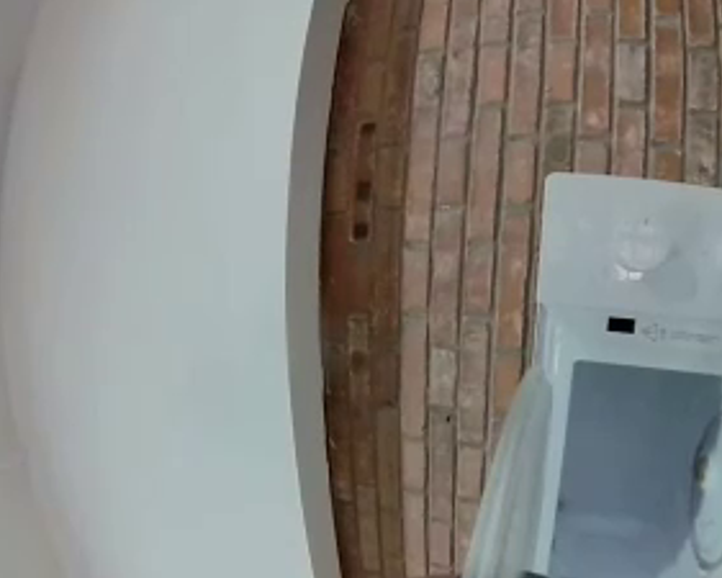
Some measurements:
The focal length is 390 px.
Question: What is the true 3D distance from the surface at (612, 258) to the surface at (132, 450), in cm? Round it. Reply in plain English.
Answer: The actual distance between the surface at (612, 258) and the surface at (132, 450) is close to 112 cm.

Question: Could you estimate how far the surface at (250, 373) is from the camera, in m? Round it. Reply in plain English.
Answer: The z-distance from the camera to the surface at (250, 373) is 0.71 m.

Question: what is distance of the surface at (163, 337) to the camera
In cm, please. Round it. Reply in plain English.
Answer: The camera sees the surface at (163, 337) at a depth of 83 cm.

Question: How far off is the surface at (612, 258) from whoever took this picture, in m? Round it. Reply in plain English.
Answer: The surface at (612, 258) appears at a camera distance of 0.24 m.

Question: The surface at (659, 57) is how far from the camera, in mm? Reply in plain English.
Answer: The surface at (659, 57) lies at roughly 502 mm from the camera.

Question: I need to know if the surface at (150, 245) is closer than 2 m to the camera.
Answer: Yes

